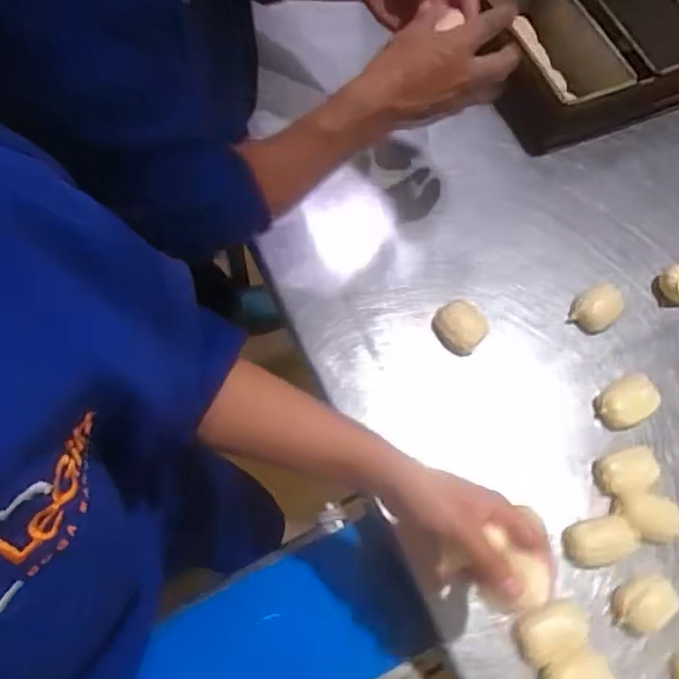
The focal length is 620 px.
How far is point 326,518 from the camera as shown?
70.7 cm

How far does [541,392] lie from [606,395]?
2.58 inches

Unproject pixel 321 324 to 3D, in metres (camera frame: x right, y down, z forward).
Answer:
(-0.020, -0.017, 0.685)

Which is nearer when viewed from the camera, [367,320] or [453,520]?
[453,520]

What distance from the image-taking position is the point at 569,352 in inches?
27.06

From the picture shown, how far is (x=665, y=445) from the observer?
0.652m

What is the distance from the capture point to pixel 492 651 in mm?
572

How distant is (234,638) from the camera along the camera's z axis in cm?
65.3

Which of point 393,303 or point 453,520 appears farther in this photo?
point 393,303

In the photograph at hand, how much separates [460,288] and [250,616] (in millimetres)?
426

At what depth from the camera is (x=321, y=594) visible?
0.675 metres

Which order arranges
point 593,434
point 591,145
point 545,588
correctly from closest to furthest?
point 545,588, point 593,434, point 591,145

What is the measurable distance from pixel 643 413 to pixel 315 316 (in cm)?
36.1

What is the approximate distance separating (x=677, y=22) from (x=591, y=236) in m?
0.272

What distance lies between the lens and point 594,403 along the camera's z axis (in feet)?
2.169

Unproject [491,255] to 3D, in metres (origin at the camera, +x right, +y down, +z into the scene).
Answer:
(0.178, -0.098, 0.728)

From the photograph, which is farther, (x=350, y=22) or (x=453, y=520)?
(x=350, y=22)

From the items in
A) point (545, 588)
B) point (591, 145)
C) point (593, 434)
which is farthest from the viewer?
point (591, 145)

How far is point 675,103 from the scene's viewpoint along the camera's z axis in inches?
32.27

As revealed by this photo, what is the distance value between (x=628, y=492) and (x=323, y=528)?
0.321 metres

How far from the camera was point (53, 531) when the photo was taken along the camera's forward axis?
26.1cm

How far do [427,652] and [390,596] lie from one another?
0.217 feet

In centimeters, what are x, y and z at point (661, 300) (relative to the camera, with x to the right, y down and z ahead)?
(36.4, -4.5, 70.5)
